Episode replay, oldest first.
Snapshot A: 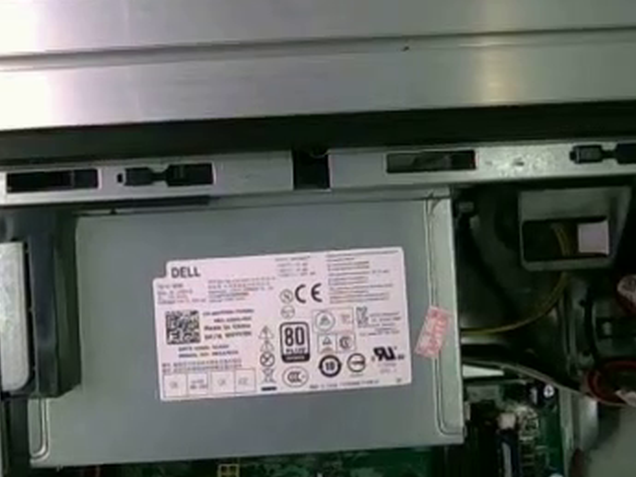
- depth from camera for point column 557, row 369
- Maybe 37.8 centimeters.
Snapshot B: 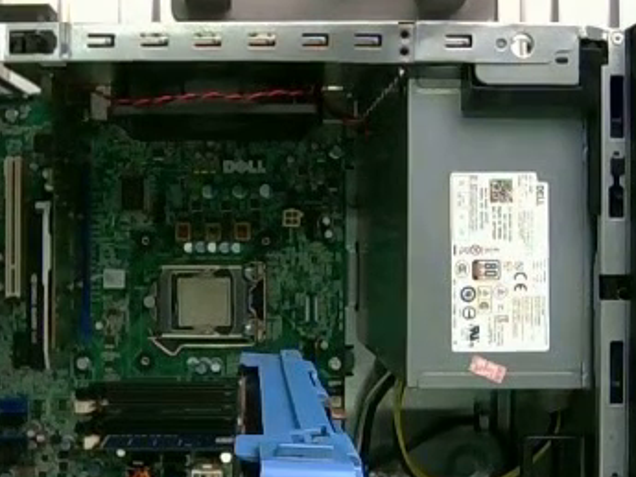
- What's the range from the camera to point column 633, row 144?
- That's 31.6 centimeters.
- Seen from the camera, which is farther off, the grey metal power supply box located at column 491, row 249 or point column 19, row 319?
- point column 19, row 319
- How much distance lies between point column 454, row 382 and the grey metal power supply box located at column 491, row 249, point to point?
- roughly 5.9 centimeters
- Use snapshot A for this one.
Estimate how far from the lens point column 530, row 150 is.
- 22.3 centimeters.
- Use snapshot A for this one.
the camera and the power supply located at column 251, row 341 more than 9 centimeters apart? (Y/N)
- Y
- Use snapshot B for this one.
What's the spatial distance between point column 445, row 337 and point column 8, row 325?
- Somewhere around 27.3 centimeters.
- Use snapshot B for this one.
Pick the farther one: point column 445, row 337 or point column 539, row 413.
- Point column 539, row 413, it's more distant.
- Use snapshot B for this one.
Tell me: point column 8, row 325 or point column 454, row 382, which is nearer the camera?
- Point column 454, row 382, I think.
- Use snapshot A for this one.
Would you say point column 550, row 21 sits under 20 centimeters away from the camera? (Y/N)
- N
